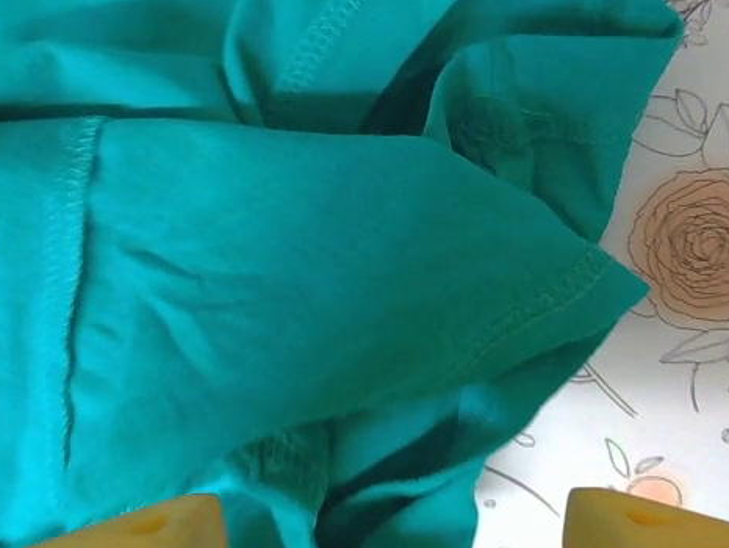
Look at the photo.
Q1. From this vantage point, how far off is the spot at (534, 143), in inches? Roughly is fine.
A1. roughly 6 inches

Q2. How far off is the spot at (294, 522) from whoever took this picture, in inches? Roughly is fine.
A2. roughly 5 inches

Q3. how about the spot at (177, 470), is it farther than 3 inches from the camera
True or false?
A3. true

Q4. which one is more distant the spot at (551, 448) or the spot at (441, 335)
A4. the spot at (551, 448)

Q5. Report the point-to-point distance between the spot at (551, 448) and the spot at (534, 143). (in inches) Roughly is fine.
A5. roughly 3 inches

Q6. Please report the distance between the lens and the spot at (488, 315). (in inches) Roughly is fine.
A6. roughly 5 inches

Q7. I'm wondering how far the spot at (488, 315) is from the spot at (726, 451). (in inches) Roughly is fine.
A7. roughly 3 inches

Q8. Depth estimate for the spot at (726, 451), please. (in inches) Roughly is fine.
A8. roughly 6 inches

